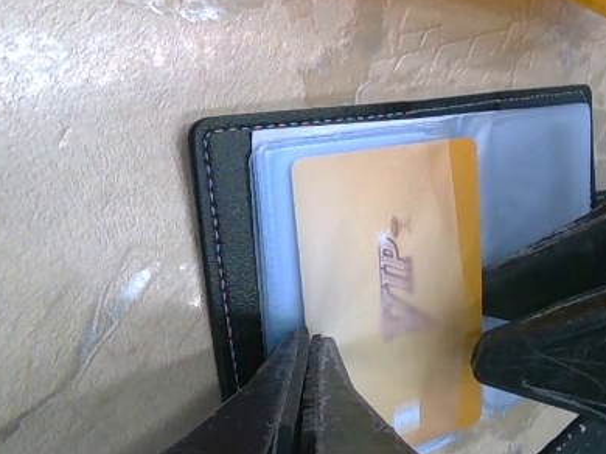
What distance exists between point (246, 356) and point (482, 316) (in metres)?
0.075

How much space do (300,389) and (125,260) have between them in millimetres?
49

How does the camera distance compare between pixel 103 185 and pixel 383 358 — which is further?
pixel 383 358

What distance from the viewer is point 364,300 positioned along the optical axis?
155mm

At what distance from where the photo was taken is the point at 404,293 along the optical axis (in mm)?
160

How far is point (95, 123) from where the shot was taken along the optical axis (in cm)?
12.6

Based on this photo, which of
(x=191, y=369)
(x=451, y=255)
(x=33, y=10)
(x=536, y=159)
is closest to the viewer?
(x=33, y=10)

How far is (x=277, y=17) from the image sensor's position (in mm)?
148

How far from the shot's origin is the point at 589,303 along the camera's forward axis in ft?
0.441

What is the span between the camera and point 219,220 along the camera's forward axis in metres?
0.138

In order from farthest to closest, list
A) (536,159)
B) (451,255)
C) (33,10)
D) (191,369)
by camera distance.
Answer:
(536,159) → (451,255) → (191,369) → (33,10)

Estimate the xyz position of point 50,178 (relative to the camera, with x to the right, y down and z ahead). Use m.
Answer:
(-0.049, -0.010, 0.122)

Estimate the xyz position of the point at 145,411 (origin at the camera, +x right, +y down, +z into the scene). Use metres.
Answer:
(-0.035, 0.041, 0.135)

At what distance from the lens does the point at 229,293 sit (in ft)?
0.462

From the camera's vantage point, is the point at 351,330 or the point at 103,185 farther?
the point at 351,330

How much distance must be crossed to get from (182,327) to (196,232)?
2.2cm

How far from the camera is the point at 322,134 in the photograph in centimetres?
14.8

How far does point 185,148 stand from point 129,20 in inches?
1.11

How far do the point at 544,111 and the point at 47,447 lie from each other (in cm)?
16.8

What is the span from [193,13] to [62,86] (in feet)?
0.109

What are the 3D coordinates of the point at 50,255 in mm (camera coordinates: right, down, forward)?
(-50, 6, 123)

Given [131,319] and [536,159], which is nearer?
[131,319]

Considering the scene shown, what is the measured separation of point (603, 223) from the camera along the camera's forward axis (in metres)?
0.157
